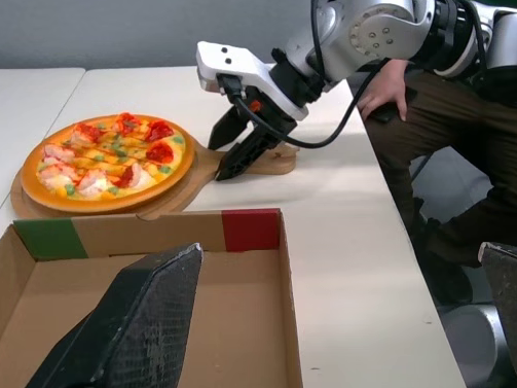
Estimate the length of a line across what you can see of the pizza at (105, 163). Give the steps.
Actual size: about 16.3 cm
Endpoints: (23, 171), (193, 155)
Size in the image = sqrt((193 - 23)^2 + (171 - 155)^2) = 171 px
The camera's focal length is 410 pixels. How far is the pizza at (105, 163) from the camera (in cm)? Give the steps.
Distance = focal length * actual size / size in the image = 410 * 16.3 / 171 = 39.1 cm
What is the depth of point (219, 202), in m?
0.405
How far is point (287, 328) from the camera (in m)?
0.294
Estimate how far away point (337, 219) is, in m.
0.395
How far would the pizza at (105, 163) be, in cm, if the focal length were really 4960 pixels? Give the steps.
Distance = focal length * actual size / size in the image = 4960 * 16.3 / 171 = 472.8 cm
